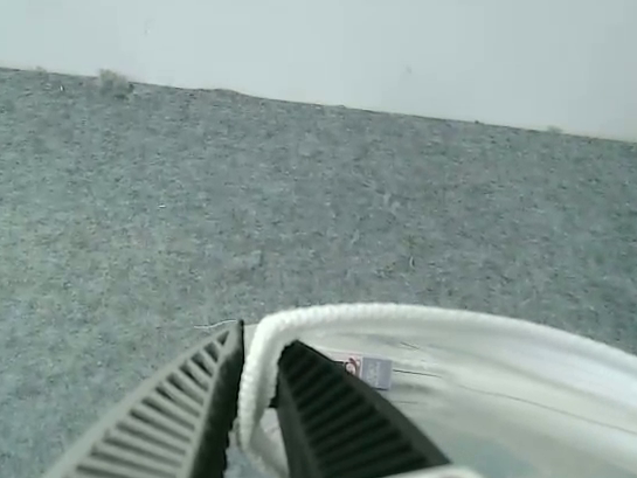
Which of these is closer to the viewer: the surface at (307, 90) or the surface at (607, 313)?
The surface at (607, 313).
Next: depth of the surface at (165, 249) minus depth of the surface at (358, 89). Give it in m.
-0.09 meters.
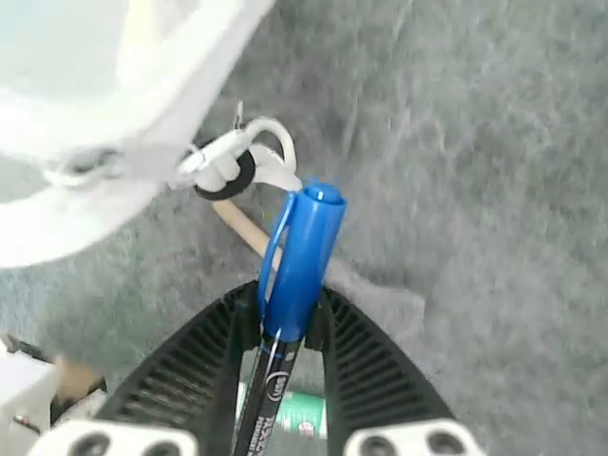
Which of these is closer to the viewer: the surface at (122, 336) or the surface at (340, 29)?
The surface at (340, 29).
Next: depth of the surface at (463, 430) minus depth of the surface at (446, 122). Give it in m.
-0.16 meters.
